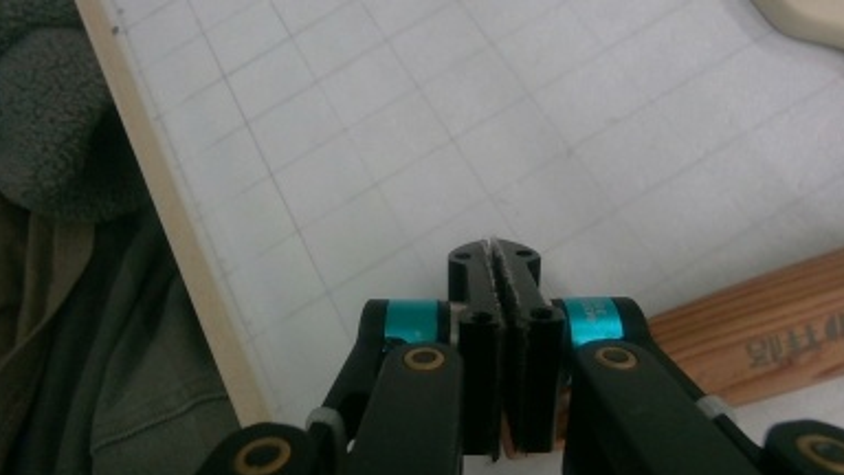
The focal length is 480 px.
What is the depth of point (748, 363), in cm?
8.8
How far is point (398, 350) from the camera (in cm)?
7.2
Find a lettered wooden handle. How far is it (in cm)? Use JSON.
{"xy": [803, 324], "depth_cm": 9.7}
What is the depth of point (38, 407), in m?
0.212
